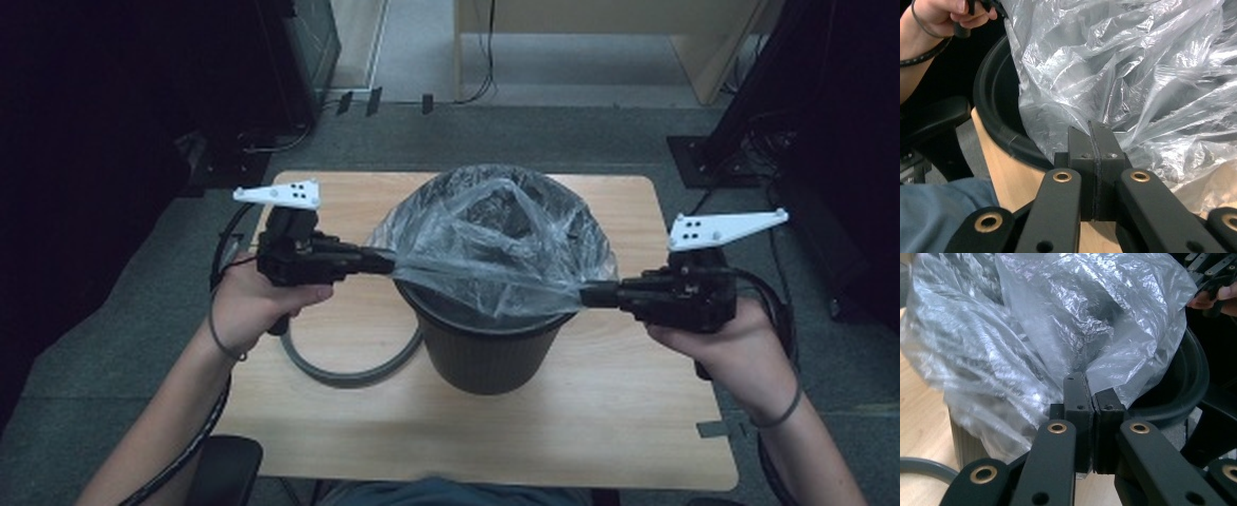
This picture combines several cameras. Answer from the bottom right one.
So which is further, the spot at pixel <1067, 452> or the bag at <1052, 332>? Farther: the bag at <1052, 332>
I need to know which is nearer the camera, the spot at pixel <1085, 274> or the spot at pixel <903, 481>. The spot at pixel <1085, 274> is closer to the camera.
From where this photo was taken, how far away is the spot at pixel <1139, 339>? The spot at pixel <1139, 339> sits about 147 millimeters away.
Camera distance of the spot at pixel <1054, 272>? Somewhere near 164 millimeters.
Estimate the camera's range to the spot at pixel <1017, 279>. 164 millimeters or so.
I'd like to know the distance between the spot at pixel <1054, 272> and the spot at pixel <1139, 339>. Looks like 78 millimeters.
